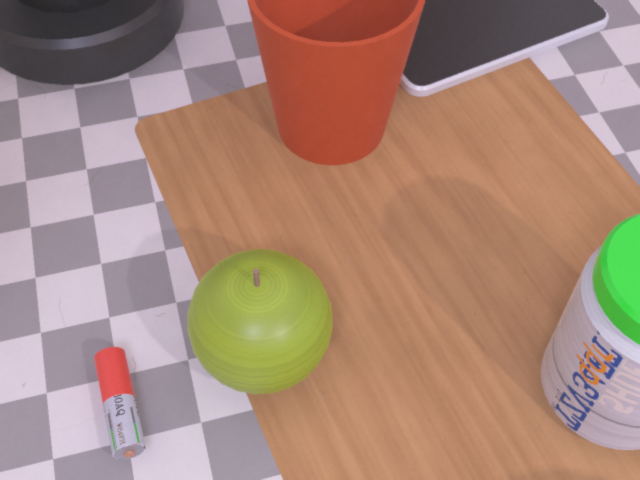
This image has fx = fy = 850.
(1) Tell me: the cup located at column 333, row 78 or the phone located at column 490, row 37, which is nearer the camera?
Solution: The cup is the nearer one.
(2) Give me the width of the battery located at column 119, row 403, please.
Solution: It measures about 14 millimeters.
(3) What is the length of the battery located at column 119, row 403 at its widest or tallest, whichever is longer?
Solution: Around 52 millimeters long.
